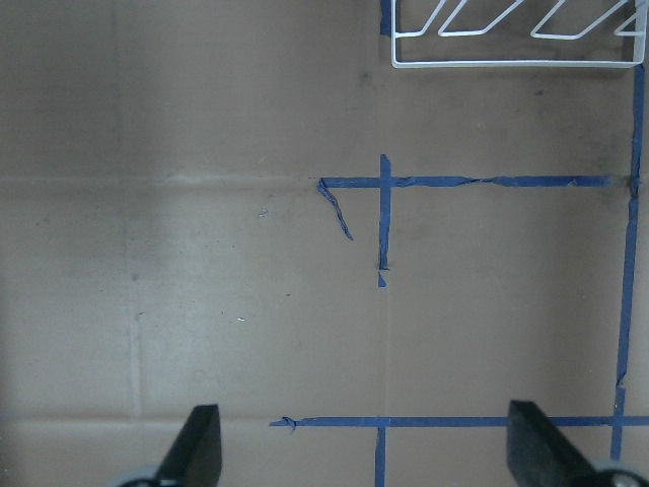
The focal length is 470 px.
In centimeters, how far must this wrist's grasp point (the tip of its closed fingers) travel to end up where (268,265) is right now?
31.0

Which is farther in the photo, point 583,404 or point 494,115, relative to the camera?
point 583,404

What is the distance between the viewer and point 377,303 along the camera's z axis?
464mm

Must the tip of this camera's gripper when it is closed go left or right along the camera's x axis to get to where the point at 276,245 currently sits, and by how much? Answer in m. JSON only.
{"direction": "left", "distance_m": 0.061}

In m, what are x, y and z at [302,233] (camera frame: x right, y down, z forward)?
(-0.023, -0.009, 0.457)

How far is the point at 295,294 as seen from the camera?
0.463 metres

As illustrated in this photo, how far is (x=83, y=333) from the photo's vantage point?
470mm

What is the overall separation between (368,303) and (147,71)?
305 mm

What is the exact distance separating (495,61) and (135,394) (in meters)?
0.474

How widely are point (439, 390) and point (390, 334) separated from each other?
0.076 metres

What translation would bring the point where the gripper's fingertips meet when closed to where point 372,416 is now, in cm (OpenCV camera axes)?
(3.5, 11.7, 31.6)

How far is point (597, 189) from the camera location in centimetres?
45.0

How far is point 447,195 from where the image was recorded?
45.2cm

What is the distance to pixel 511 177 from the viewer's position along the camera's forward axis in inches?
17.69

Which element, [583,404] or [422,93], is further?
[583,404]

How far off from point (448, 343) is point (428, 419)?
81 millimetres

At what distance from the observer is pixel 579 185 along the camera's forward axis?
0.450 m

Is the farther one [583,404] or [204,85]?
[583,404]

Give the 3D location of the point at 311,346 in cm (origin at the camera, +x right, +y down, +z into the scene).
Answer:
(-1.5, 10.2, 46.9)

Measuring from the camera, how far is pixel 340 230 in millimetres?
456

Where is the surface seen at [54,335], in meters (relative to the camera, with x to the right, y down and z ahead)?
(-0.272, 0.092, 0.470)

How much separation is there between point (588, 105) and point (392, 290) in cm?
25.4

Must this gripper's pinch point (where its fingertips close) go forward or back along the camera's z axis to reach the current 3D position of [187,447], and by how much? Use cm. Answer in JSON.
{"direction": "back", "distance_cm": 4.1}

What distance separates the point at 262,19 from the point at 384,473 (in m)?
0.460

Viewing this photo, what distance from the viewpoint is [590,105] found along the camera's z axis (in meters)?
0.441
